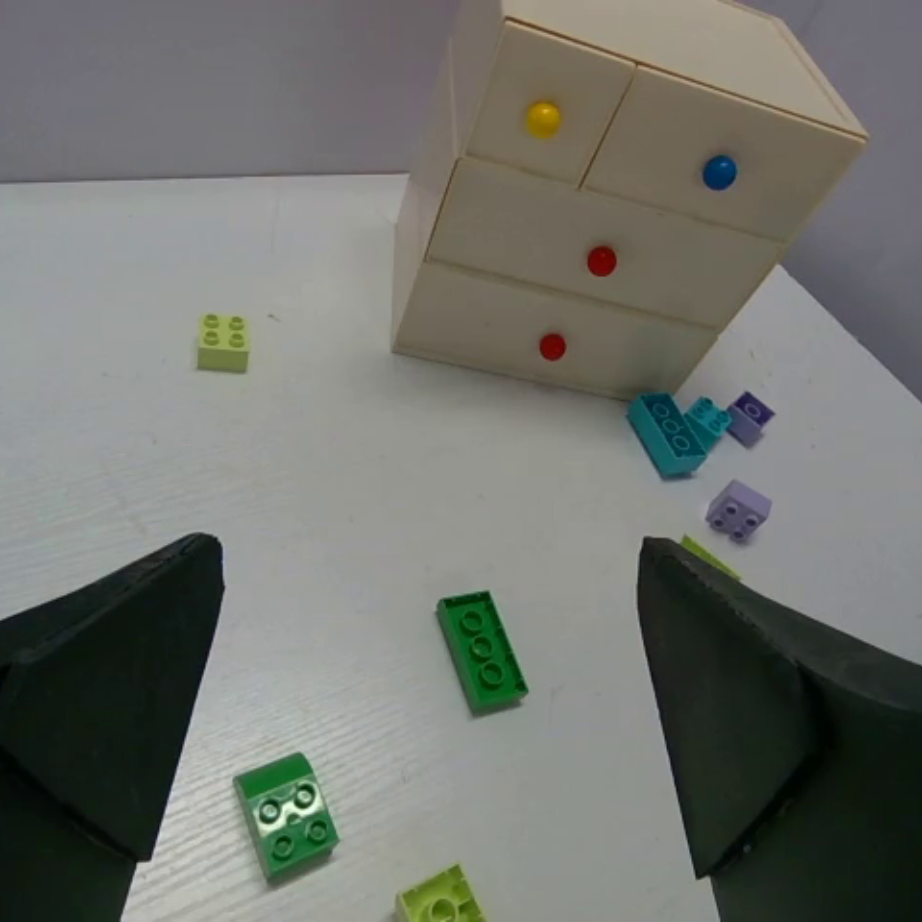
If the photo is flipped horizontally, on which side of the dark green brick at (481,652) would the lilac brick at (738,509) appear: right or left?
Answer: left
Sweeping your gaze down the frame from its upper edge, which would you notice first, the lilac brick at (738,509) or the blue knob at (721,171)?
Answer: the blue knob
From the point of view of a person staring straight into this camera, is the lilac brick at (738,509) toward their right or left?
Answer: left
Scanning the photo from top to bottom, which of the dark green brick at (481,652) or the yellow knob at (540,116) would you reach first?
Answer: the yellow knob
If you slide a sheet of paper up over the printed photo from its bottom edge, which of the dark green brick at (481,652) or the yellow knob at (540,116) gets hidden first?
Answer: the dark green brick
